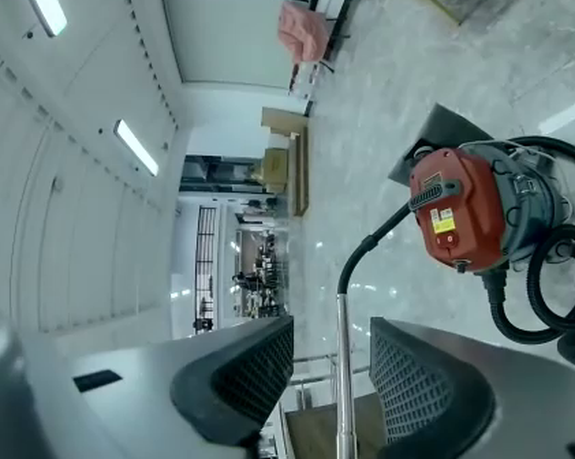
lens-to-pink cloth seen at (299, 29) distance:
193 centimetres
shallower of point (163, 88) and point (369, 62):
Point (369, 62)
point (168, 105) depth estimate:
354 centimetres
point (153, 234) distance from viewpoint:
354 centimetres
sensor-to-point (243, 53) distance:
272 centimetres
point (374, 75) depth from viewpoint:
134 centimetres
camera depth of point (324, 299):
266 centimetres
